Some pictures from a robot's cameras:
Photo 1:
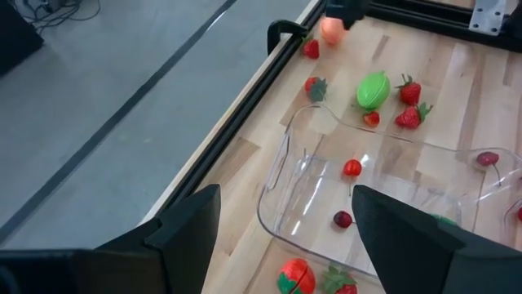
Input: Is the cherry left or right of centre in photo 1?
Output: right
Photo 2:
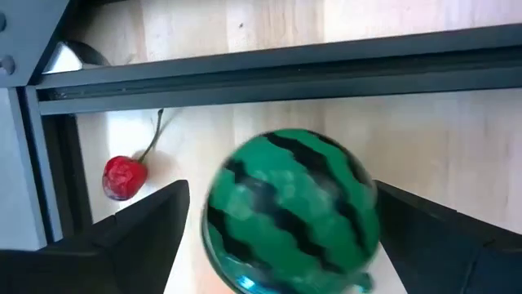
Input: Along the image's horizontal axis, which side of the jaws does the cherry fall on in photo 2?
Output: left
